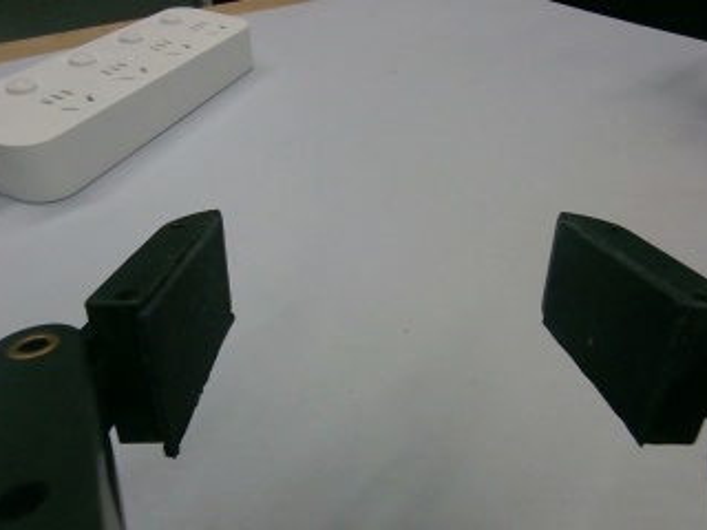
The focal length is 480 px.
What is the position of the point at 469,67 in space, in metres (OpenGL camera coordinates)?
(0.097, 0.166, -0.401)

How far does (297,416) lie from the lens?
0.527ft

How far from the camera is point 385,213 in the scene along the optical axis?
0.809 ft

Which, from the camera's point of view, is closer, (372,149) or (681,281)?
(681,281)

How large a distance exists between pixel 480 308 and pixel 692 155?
221mm

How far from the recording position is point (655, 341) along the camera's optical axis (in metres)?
0.077

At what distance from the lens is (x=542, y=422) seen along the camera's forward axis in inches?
6.43

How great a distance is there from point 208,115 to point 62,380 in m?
0.276

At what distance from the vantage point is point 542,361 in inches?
7.19

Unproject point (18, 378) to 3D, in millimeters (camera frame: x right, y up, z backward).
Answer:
(-45, -15, -64)

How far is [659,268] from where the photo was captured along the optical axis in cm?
8.2

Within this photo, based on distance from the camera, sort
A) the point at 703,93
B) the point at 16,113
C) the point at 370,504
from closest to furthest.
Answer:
the point at 370,504 → the point at 16,113 → the point at 703,93

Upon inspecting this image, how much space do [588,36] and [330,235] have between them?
416mm

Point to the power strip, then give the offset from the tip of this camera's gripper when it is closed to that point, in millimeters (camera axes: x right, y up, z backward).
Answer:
(93,93), offset (-139, 84, -138)

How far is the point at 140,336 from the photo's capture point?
7.3 cm

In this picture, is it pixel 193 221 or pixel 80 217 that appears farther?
pixel 80 217

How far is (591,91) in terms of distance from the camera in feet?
1.249

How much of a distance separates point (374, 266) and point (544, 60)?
0.319 m
